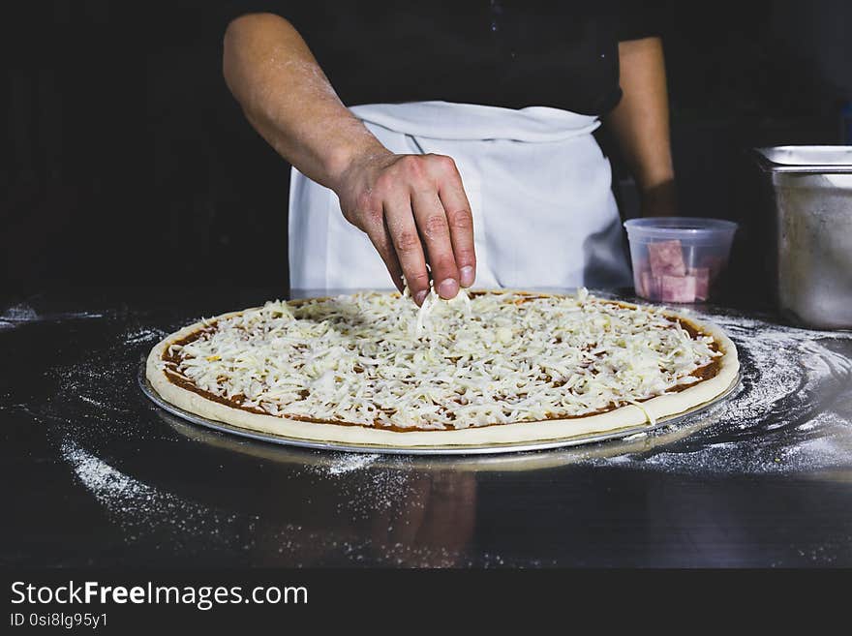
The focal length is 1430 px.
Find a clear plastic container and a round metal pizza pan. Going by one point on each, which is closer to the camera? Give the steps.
Clear plastic container: pixel (679, 257), depth: about 133.5 cm
Round metal pizza pan: pixel (424, 449), depth: about 95.2 cm
Depths: 95.2 < 133.5
Closer to the camera: round metal pizza pan
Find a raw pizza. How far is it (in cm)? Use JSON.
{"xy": [441, 367], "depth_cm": 109.0}
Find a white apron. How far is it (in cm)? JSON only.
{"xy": [503, 192], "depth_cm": 143.5}
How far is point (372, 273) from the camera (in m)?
1.452
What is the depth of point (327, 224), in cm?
144.1
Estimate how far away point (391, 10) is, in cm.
138.1
